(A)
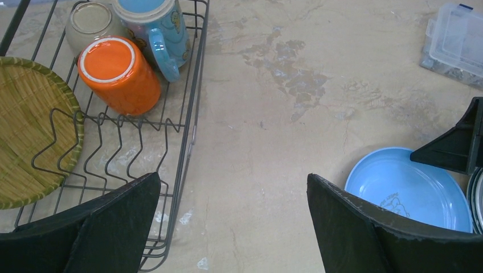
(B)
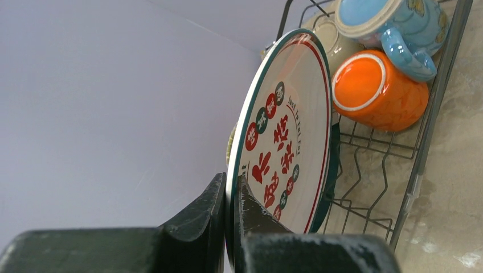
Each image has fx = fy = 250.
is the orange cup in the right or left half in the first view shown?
left
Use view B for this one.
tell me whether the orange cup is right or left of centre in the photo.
right
